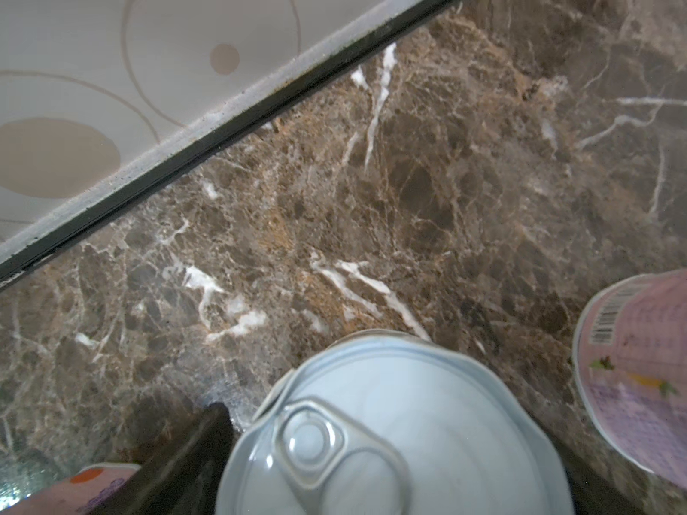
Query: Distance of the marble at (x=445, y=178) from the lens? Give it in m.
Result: 0.138 meters from the camera.
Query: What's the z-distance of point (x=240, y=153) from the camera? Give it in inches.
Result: The depth is 5.9 inches.
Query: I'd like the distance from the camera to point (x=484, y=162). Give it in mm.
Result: 137 millimeters.
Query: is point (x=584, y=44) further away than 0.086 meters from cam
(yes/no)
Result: Yes
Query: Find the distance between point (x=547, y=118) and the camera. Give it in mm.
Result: 139 millimeters, roughly.
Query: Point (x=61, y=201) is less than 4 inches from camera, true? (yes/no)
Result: No
